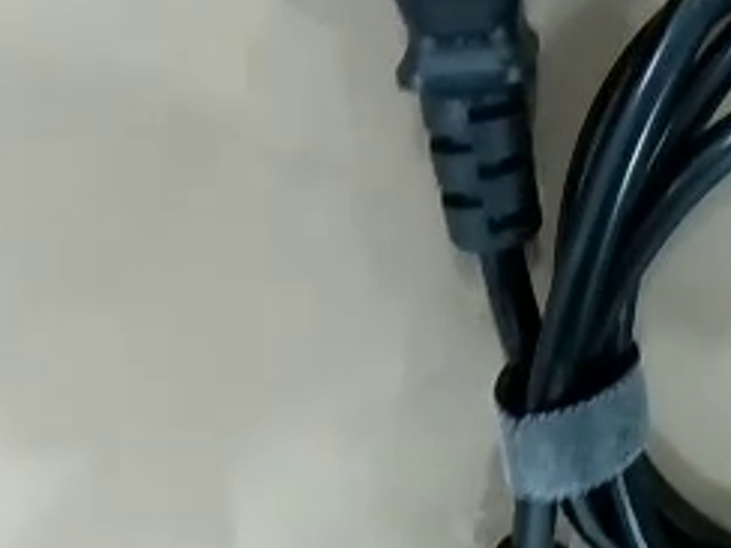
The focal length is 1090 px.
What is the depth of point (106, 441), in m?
0.156
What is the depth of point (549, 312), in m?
0.138
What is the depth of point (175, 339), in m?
0.150
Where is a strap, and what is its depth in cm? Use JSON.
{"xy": [570, 432], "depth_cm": 13.9}
